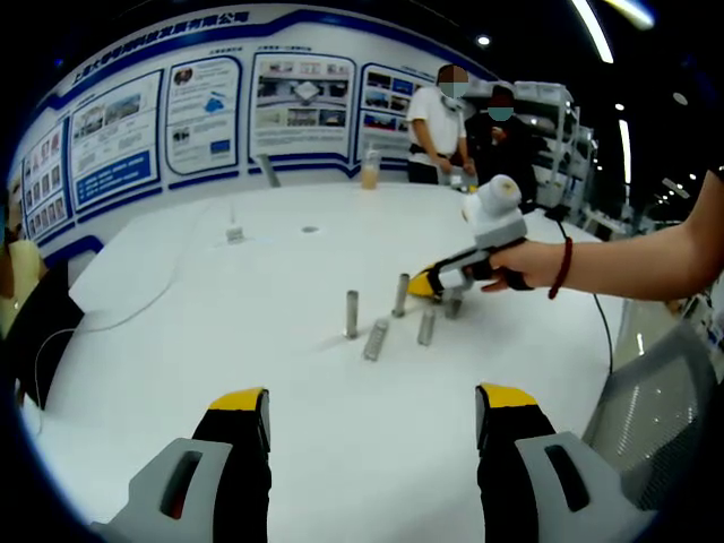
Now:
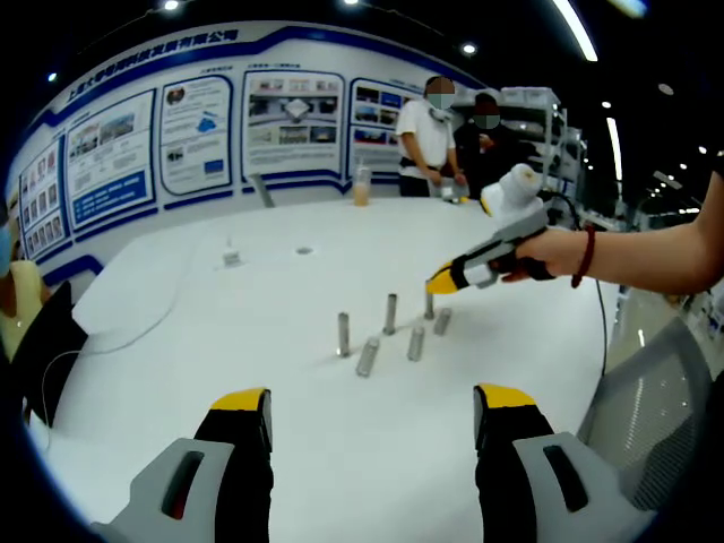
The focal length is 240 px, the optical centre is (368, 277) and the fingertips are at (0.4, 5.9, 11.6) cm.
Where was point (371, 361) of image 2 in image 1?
[379, 344]
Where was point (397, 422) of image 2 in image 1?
[405, 410]
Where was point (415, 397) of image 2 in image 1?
[424, 384]
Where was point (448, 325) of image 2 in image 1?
[459, 310]
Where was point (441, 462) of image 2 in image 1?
[442, 451]
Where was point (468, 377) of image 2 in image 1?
[478, 366]
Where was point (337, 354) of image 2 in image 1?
[344, 335]
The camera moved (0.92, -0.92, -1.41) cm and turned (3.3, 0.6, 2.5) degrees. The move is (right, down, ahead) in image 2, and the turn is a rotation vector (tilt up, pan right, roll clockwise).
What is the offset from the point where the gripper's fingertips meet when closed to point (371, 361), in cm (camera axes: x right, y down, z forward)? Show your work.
Match in image 1: (379, 344)
Lens distortion: small
Corrected for the turn = (379, 344) rotated by (-3.3, -0.6, -2.5) degrees = (380, 359)
Parallax in x = 380 - 371 = 9 px, too small to triangulate
Estimated depth ≈ 26.6 cm
Right of the camera ≈ 0.4 cm
Down from the camera ≈ 9.8 cm
From the fingertips = (right, down, depth) - fingertips = (0.4, 9.8, 26.6) - (0.4, 5.9, 11.6) = (0.0, 3.9, 15.0) cm
Between the fingers? no
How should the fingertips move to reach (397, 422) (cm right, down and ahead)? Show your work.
Match in image 1: (405, 410)
Lens distortion: too large to triangulate
Estimated depth ≈ 19.7 cm
Right of the camera ≈ 2.8 cm
Down from the camera ≈ 13.8 cm
From the fingertips = (right, down, depth) - fingertips = (2.8, 13.8, 19.7) - (0.4, 5.9, 11.6) = (2.4, 7.9, 8.1) cm
Between the fingers? no
